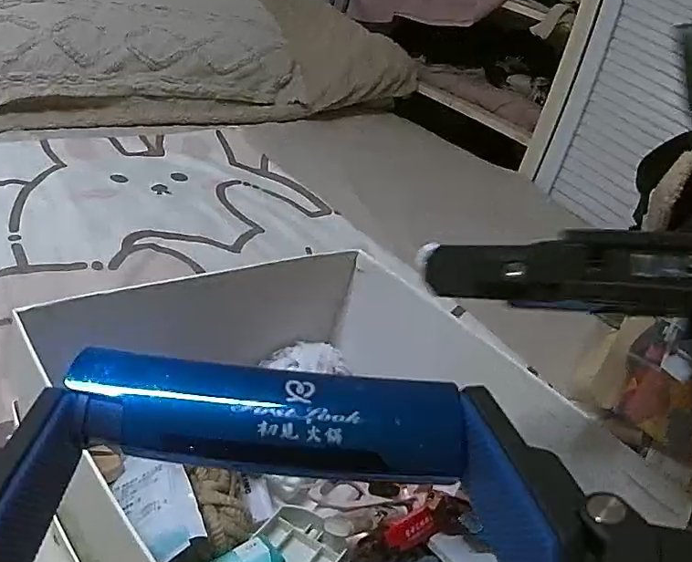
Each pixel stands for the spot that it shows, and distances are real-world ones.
Please compute the straight-line distance between the spot at 374,63 and the spot at 263,244.
=> ~714mm
Determine whether the spot at 686,10 is positioned farther from the camera than the spot at 361,523.
=> Yes
How far would I have to move to get from the spot at 686,10 to the spot at 162,15 in a straight line?
=> ~991mm
Which is nearer to the camera, would you say: the spot at 374,63 or the spot at 654,215?
=> The spot at 654,215
camera to the spot at 263,244 distance pls
=> ~629mm
